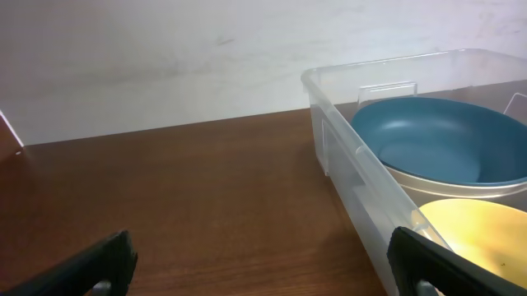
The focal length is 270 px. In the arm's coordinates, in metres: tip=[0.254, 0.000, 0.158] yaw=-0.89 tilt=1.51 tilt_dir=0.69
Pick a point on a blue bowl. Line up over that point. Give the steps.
Blue bowl: pixel (447, 141)
Spot straight below the gripper: below the image
Gap right in the image ≈ 0.252 m
Gap up in the image ≈ 0.273 m
Image right, in the arm's axes = (cos(yaw), sin(yaw)) = (cos(-0.89), sin(-0.89)) = (0.629, -0.777)
Image up, in the arm's axes = (-sin(yaw), cos(yaw)) = (0.777, 0.629)
Move = gap right × image right + gap up × image up = 0.252 × (0.629, -0.777) + 0.273 × (0.777, 0.629) = (0.371, -0.024) m
Goal = tip + move = (0.254, 0.000) + (0.371, -0.024) = (0.625, -0.024) m
Length of the move = √(0.371² + (-0.024)²) = 0.372 m
Already lined up (within 0.02 m)? 0.372 ≥ 0.02, so no
